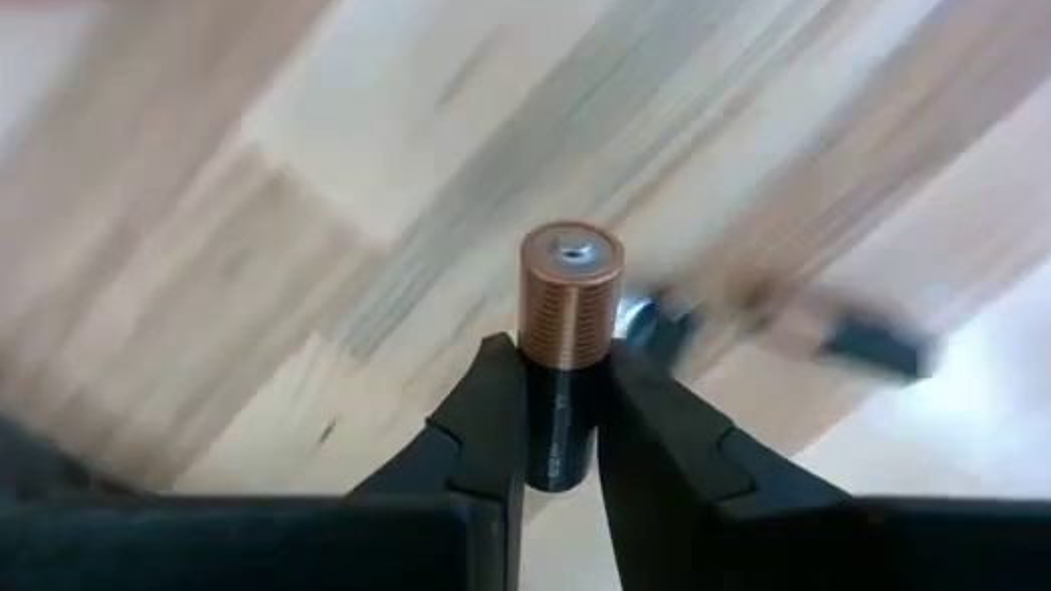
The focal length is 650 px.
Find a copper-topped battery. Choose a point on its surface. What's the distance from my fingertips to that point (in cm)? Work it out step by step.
Where the fingertips would meet: pixel (564, 378), depth ≈ 11.0 cm
Copper-topped battery: pixel (571, 254), depth ≈ 8.7 cm
Forward = object depth - fingertip depth = 8.7 - 11.0 = -2.3 cm
Right of the fingertips ≈ -0.1 cm
Down from the fingertips ≈ -2.0 cm
Distance = √(forward² + right² + down²) = √((-2.3)² + (-0.1)² + (-2.0)²) = 3.0 cm
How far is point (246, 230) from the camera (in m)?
0.155
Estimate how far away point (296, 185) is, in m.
0.151
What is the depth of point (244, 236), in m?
0.156
